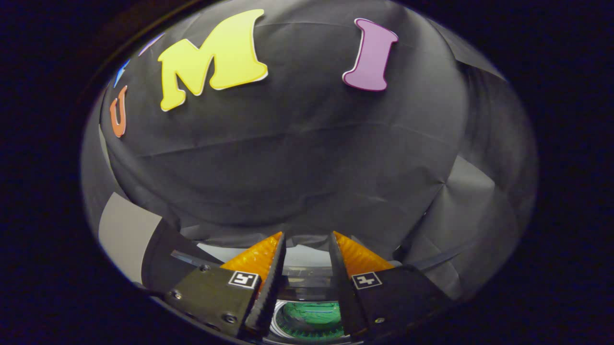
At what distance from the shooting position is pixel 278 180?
1.776 ft

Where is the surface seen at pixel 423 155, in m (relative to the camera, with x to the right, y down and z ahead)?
(0.374, -0.072, 0.414)

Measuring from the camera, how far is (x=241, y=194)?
574 millimetres

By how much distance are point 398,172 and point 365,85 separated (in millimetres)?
364

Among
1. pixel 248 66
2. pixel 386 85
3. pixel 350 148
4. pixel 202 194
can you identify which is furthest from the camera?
pixel 202 194

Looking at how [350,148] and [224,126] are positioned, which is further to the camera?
[350,148]

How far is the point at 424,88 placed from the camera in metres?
0.27

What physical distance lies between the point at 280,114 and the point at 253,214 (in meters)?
0.53

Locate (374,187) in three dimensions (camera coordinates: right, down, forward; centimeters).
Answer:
(25.6, 5.9, 58.6)

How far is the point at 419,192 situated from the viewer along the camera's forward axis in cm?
48.8

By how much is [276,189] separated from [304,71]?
1.536 ft

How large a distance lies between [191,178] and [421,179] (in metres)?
0.90

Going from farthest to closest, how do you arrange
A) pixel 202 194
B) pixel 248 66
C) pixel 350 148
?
pixel 202 194 > pixel 350 148 > pixel 248 66

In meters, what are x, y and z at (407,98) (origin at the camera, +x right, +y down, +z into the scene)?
(0.282, -0.255, 0.330)

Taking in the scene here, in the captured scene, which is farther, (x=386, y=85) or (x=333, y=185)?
(x=333, y=185)

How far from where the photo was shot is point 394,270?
0.216 feet

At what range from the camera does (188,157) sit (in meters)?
0.43

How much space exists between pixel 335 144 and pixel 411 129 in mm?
257

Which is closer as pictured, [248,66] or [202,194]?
[248,66]

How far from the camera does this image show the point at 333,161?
511 millimetres

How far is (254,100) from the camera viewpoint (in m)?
0.33

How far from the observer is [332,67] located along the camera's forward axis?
279mm

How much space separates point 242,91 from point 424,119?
517 millimetres
